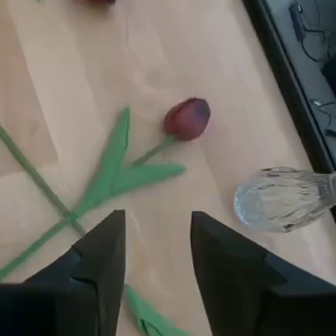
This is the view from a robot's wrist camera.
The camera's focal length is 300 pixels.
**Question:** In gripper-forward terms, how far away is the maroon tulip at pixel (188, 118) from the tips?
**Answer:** 164 mm.

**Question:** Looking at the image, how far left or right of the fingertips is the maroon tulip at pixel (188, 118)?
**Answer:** Approximately 37 mm to the right.

